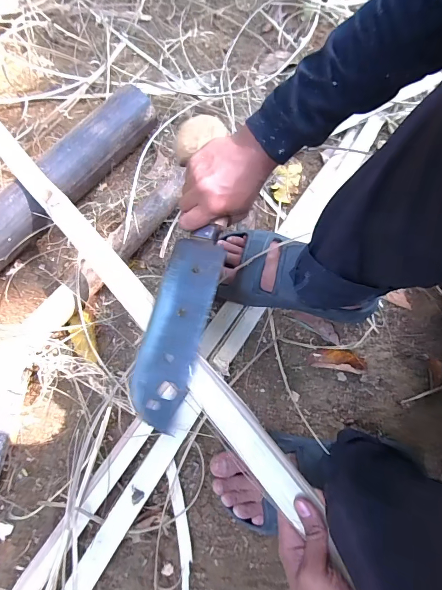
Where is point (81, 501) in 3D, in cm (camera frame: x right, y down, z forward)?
(-18.6, 26.7, 47.2)

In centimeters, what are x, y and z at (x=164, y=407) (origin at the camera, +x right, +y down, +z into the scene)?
(-6.6, 12.2, 40.1)

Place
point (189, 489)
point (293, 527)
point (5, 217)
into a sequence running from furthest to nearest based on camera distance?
point (189, 489)
point (5, 217)
point (293, 527)

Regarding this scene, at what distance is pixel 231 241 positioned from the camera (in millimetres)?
544

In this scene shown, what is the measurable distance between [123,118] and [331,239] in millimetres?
393

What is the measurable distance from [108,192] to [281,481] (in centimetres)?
49.1

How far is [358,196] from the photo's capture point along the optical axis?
0.283 metres

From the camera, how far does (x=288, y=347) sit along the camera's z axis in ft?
1.857

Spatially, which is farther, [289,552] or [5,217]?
[5,217]

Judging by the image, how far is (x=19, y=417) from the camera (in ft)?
1.641

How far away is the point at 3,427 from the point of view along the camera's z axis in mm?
491

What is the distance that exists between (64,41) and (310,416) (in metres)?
0.827

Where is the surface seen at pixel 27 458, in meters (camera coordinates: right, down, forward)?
(-0.277, 0.228, 0.496)

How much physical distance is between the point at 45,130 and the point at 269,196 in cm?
42.9

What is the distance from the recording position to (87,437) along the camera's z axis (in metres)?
0.496

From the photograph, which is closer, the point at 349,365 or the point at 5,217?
the point at 5,217

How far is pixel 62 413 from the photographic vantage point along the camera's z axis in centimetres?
51.2

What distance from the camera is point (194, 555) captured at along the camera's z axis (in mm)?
496

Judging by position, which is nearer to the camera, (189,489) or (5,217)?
(5,217)

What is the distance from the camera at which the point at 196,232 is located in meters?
0.404

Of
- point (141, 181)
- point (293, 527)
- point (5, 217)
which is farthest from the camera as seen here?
point (141, 181)

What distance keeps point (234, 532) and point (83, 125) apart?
2.053 feet

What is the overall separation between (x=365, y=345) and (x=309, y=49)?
60.8 cm
